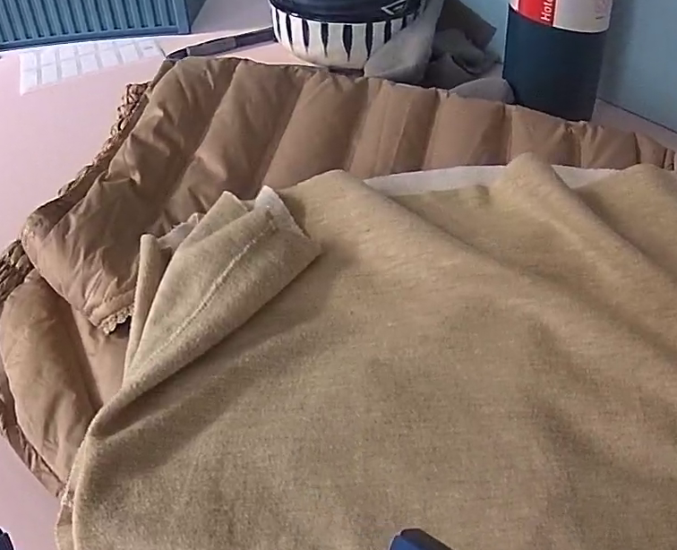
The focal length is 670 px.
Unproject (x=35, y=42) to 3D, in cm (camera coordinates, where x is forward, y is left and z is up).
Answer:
(55.4, 26.7, 22.6)

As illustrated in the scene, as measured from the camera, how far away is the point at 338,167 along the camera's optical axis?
1.093 feet

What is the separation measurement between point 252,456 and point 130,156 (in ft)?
0.551

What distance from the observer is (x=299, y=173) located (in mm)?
329

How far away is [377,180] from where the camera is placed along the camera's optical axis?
1.059 ft

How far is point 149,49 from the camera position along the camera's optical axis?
1.733 feet

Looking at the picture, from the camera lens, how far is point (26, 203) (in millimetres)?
382

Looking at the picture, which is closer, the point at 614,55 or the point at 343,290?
the point at 343,290

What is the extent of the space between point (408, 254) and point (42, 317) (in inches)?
6.49

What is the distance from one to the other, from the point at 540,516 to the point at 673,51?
35.4 centimetres

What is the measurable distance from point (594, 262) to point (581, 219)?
2.3 cm

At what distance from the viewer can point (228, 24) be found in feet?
1.827

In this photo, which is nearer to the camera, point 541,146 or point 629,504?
point 629,504

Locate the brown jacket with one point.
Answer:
(287, 124)

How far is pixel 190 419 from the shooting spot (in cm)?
23.9

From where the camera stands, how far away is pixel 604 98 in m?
0.475

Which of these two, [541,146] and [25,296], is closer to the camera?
[25,296]

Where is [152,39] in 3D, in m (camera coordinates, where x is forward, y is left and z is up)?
(0.544, 0.151, 0.208)
